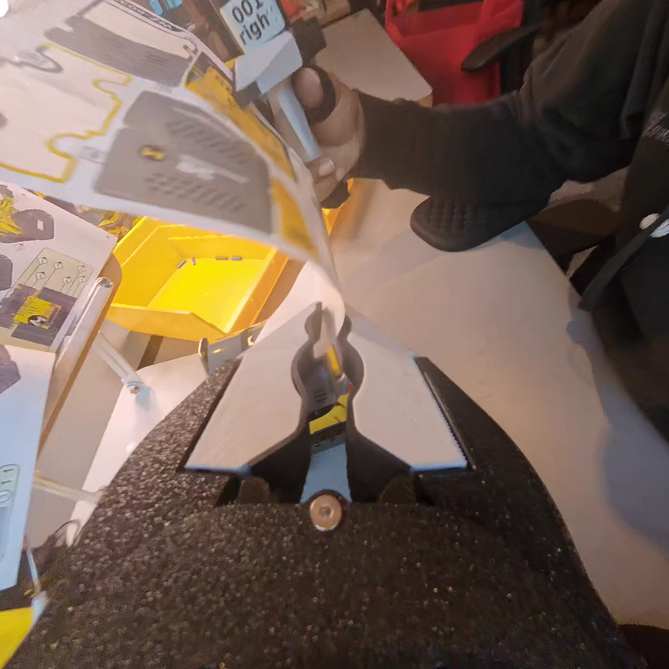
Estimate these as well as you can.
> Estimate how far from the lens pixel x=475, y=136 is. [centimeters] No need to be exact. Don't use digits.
thirty-one centimetres
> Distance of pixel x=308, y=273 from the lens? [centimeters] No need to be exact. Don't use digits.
fourteen centimetres
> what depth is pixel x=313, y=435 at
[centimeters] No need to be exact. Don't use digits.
twenty-seven centimetres
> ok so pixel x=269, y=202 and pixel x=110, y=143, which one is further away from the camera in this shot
pixel x=269, y=202
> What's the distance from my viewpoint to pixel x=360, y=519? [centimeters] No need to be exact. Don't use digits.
five centimetres
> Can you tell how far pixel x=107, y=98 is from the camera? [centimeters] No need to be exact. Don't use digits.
eight centimetres
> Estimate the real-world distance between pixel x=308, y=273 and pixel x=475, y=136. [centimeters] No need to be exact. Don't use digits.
thirty centimetres
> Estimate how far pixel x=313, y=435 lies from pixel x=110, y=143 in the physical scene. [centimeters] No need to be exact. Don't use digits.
twenty-four centimetres
